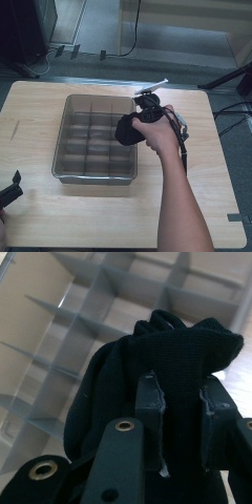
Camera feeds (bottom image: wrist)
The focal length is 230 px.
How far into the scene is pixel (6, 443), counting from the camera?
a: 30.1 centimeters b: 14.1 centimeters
a
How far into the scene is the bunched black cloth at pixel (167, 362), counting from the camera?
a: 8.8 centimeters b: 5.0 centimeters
a
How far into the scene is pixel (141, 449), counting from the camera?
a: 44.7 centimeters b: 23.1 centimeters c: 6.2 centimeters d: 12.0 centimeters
c
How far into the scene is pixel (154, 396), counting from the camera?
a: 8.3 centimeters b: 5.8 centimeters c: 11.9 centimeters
a
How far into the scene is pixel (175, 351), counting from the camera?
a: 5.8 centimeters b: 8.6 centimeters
b
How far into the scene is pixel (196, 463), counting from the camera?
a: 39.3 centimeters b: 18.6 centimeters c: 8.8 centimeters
c
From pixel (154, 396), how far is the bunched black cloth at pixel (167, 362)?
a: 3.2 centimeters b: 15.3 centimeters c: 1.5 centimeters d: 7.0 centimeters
c
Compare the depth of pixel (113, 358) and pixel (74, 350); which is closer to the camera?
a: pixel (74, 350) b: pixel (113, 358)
b
